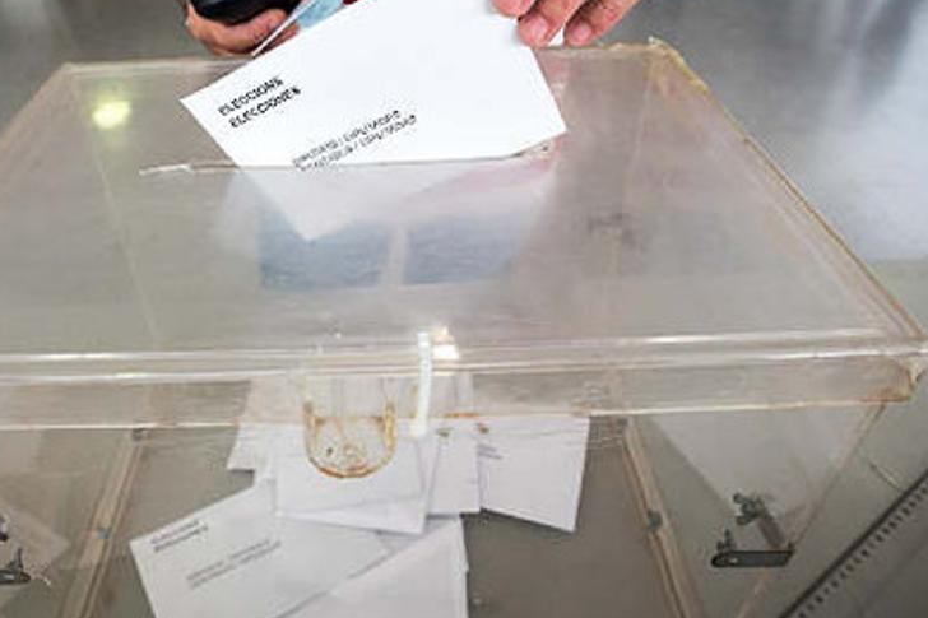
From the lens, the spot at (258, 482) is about 52.7 cm away.
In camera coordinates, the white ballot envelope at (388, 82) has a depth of 43.4 cm.
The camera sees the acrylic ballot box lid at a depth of 42.5 cm.
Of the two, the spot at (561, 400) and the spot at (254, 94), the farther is the spot at (254, 94).
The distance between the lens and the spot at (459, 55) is 42.4 cm.
